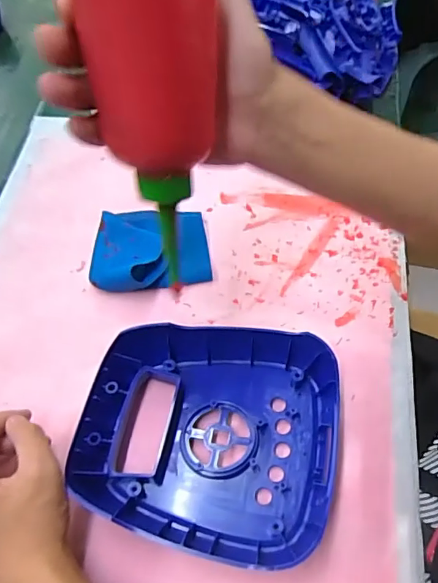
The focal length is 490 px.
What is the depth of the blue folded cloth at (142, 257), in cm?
44.1
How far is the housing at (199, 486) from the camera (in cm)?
36.0
